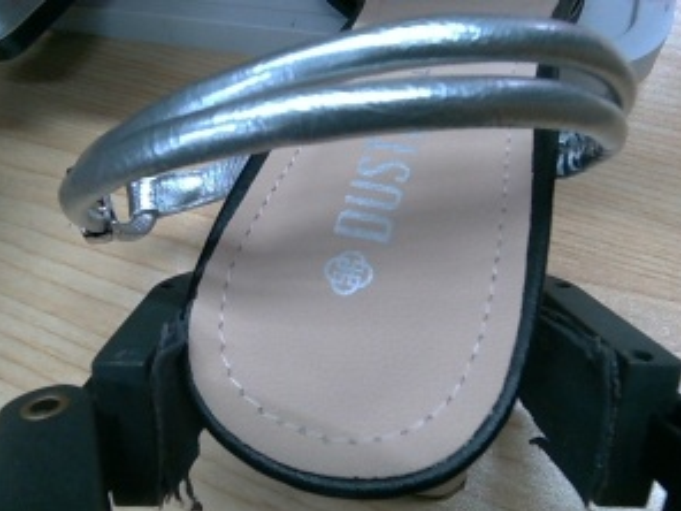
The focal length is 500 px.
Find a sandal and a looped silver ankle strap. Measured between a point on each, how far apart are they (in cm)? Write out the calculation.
Sandal: pixel (369, 277), depth ≈ 7.8 cm
Looped silver ankle strap: pixel (288, 100), depth ≈ 5.5 cm
Offset across the image ≈ 2.3 cm
Depth offset = 7.8 − 5.5 = 2.3 cm
Total distance = √(offset across the image² + depth offset²) = √(2.3² + 2.3²) = 3.3 cm
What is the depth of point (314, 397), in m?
0.071
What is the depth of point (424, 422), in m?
0.066
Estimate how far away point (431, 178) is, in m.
0.083
